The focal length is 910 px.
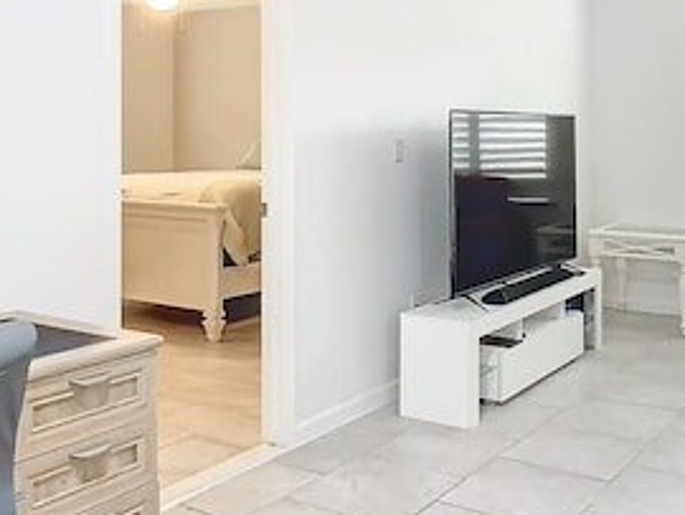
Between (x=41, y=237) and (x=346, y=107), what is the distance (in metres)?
1.62

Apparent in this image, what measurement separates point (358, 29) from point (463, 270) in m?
1.20

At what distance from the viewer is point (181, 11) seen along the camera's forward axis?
8.89 meters

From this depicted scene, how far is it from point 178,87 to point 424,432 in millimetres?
6029

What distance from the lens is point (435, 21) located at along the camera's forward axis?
4537mm

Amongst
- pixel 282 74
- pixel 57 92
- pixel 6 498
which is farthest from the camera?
pixel 282 74

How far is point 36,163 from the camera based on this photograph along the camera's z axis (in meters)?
2.71

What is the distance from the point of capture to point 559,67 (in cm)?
591

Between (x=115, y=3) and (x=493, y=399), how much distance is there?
249 centimetres

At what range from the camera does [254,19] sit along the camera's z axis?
28.0 ft

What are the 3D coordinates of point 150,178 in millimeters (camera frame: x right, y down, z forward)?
(-1383, -596, 6758)

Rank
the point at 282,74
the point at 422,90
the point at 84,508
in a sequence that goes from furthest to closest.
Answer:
the point at 422,90
the point at 282,74
the point at 84,508

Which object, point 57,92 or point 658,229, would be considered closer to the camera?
point 57,92

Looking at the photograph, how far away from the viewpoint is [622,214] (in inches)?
252

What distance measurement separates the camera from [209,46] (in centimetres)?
888

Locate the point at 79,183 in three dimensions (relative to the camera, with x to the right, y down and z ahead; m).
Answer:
(-0.79, -0.23, 2.84)

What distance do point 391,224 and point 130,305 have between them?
2804 millimetres

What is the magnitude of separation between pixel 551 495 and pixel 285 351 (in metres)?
1.18

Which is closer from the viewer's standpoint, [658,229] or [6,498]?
[6,498]

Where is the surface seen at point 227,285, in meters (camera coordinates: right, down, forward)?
(-0.69, 0.15, 5.73)

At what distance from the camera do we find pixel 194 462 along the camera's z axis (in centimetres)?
370

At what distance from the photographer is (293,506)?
326cm

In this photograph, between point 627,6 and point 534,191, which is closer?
point 534,191
